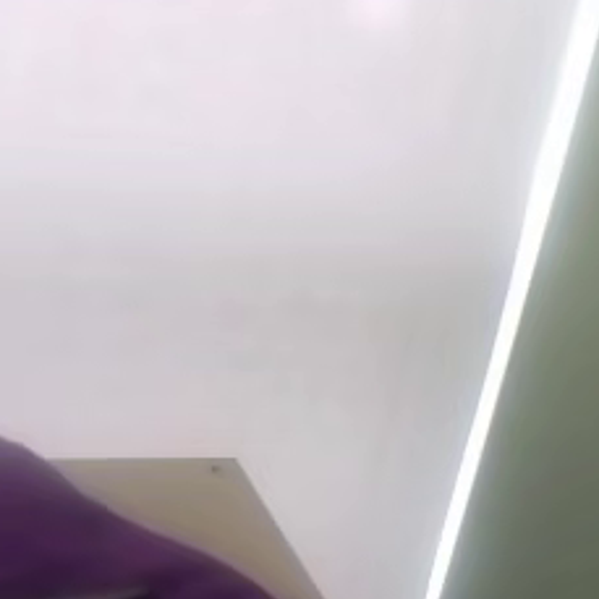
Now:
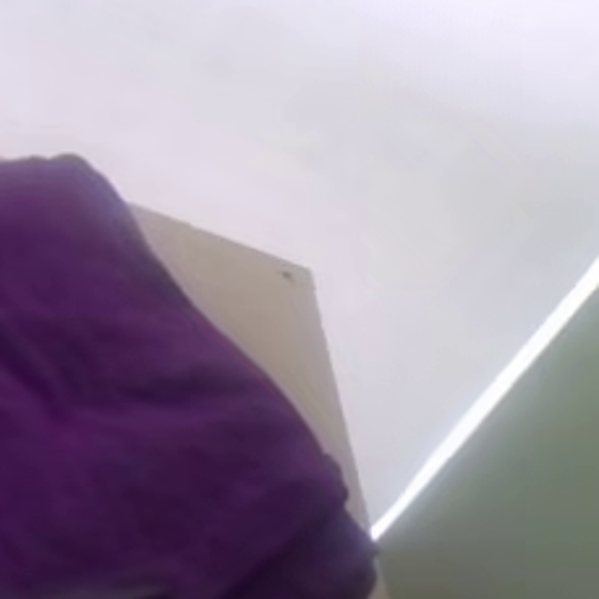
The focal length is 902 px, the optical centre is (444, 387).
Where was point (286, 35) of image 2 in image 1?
[136, 262]
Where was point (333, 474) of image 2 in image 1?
out of view
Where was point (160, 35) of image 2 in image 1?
[30, 304]
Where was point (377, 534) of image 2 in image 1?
out of view
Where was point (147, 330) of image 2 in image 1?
[97, 557]
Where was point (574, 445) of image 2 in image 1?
[554, 516]
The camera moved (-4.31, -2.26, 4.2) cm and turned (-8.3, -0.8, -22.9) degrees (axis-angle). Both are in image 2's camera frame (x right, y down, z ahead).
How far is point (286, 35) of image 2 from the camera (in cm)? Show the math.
Same point in image 1: (136, 262)
Lens distortion: too large to triangulate
Depth ≈ 61.4 cm
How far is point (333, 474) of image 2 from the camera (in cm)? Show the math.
Same point in image 1: out of view, so can't triangulate
Depth ≈ 36.0 cm
